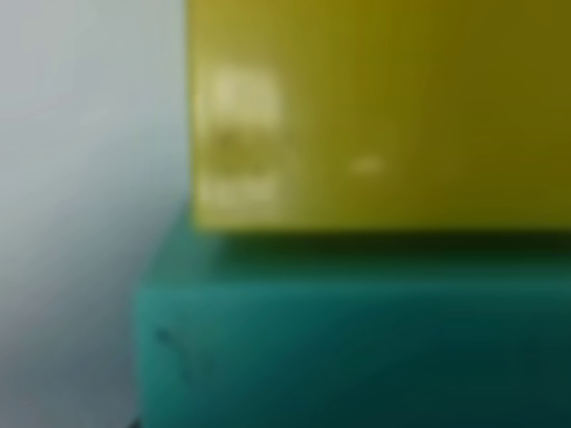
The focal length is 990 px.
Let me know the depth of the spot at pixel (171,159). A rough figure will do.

12 cm

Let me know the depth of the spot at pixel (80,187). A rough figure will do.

13 cm

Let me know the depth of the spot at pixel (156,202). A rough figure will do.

13 cm

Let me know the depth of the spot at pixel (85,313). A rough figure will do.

13 cm

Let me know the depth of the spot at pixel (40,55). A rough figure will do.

12 cm

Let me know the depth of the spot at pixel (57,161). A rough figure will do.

13 cm

